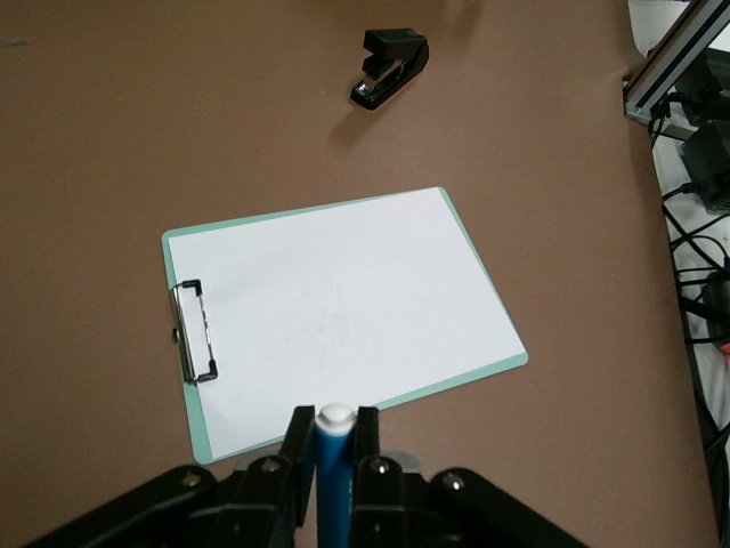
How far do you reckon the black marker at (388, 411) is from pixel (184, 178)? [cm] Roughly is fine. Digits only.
Black marker not found.
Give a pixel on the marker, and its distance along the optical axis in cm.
(335, 474), 15cm
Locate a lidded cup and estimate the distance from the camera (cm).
Can't see any lidded cup.
